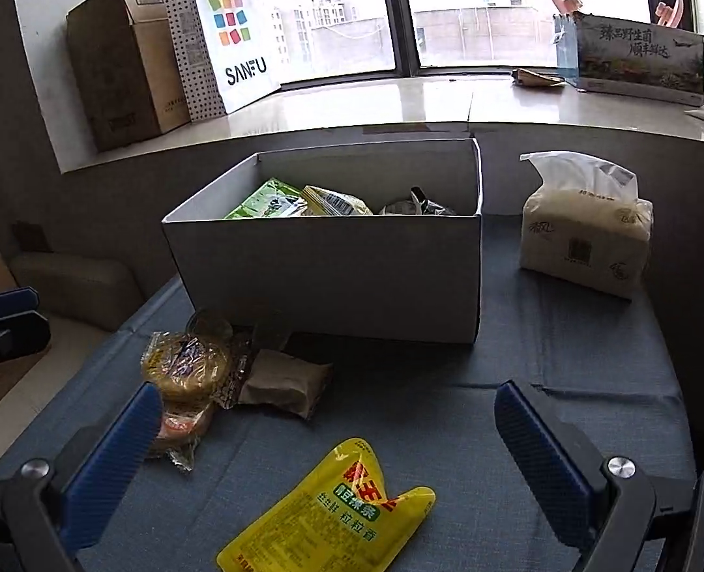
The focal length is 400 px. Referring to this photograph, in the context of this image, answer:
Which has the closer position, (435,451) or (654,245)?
(435,451)

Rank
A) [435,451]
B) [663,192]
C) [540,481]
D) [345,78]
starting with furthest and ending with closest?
[345,78] > [663,192] > [435,451] > [540,481]

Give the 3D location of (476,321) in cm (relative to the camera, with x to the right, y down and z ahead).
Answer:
(10.2, 3.0, 31.9)

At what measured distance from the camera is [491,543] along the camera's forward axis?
19.2 cm

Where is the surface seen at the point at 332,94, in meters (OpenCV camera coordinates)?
(-0.040, -0.433, 0.834)

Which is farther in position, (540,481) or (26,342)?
(26,342)

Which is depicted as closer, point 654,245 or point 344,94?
point 654,245

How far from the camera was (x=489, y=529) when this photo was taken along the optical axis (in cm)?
20.0

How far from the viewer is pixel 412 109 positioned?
564 millimetres

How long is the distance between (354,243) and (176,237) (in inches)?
7.00

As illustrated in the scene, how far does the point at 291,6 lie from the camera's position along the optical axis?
3.064 feet

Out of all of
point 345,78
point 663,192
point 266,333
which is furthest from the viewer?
point 345,78

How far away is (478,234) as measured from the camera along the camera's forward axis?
0.273 meters

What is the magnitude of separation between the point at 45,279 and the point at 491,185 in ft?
3.763

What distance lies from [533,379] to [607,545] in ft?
0.863

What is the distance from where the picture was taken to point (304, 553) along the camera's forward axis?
0.192 metres

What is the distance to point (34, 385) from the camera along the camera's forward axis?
69.0 cm

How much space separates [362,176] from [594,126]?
31.1cm

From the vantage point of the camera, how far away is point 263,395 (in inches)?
11.97

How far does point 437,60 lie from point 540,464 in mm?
1073

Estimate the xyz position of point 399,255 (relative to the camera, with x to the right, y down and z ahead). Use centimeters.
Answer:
(3.6, -2.3, 30.1)

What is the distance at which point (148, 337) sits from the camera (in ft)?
1.323

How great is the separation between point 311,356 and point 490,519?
20.6 cm
